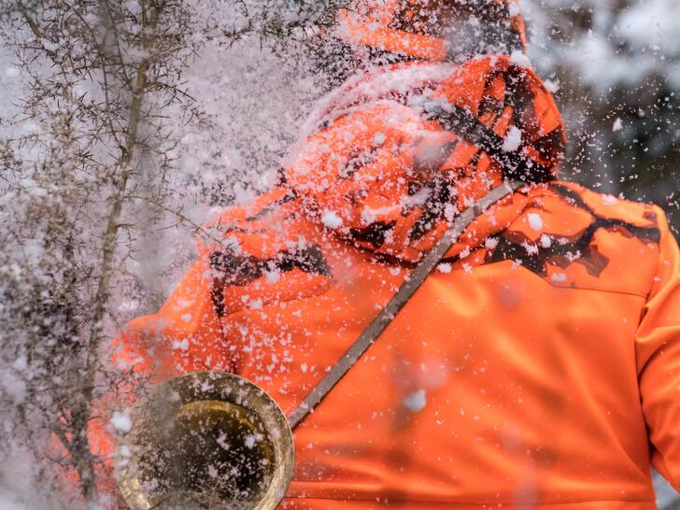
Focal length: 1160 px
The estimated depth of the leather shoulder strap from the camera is 106 cm.
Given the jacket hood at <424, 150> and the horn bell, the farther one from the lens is the jacket hood.
